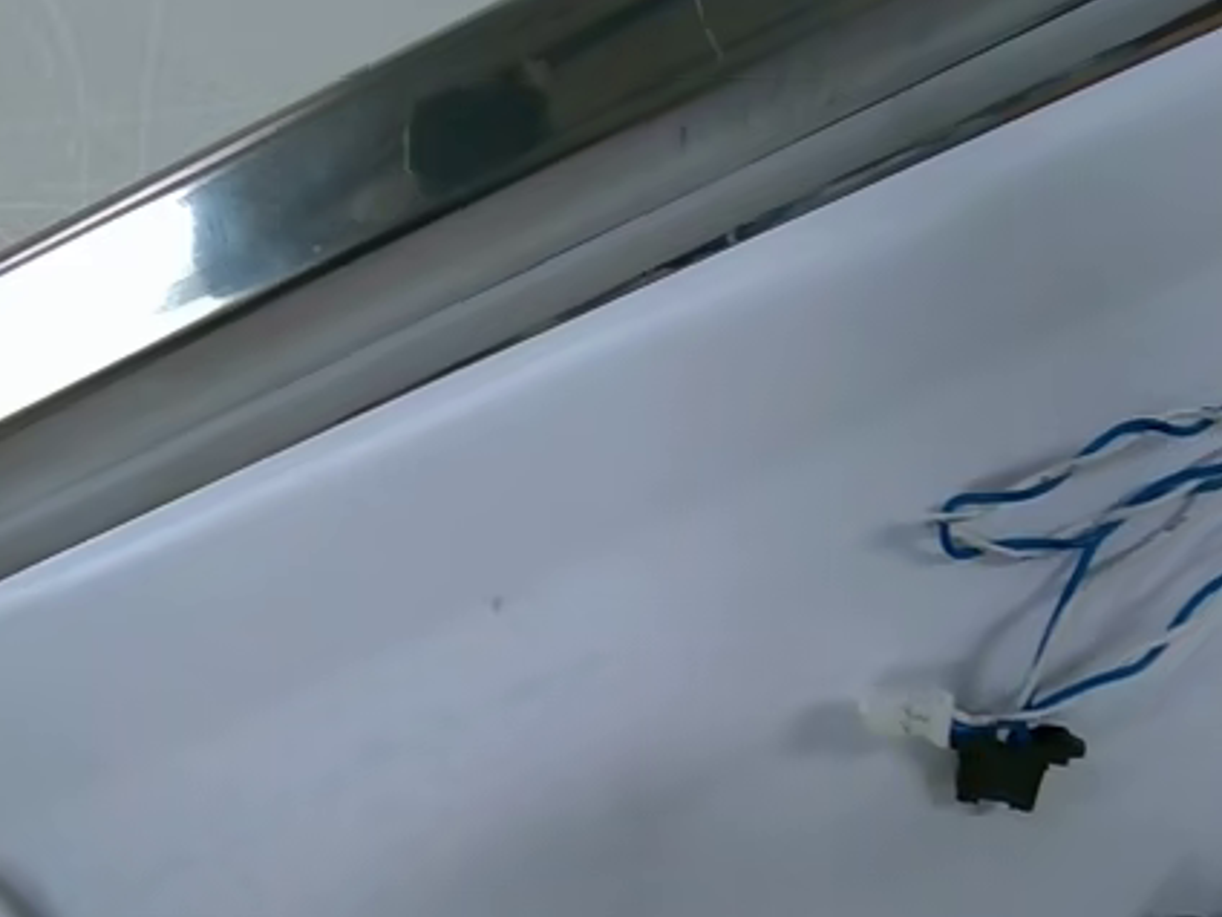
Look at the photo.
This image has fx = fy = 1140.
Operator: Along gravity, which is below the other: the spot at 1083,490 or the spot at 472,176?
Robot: The spot at 1083,490.
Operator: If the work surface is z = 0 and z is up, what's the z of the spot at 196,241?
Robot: 30 millimetres.
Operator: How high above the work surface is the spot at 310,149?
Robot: 30 millimetres.
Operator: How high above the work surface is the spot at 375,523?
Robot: 0 millimetres.
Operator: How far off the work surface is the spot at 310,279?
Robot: 30 millimetres.
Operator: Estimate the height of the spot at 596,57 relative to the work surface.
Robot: 30 millimetres.
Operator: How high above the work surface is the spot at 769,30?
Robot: 30 millimetres.
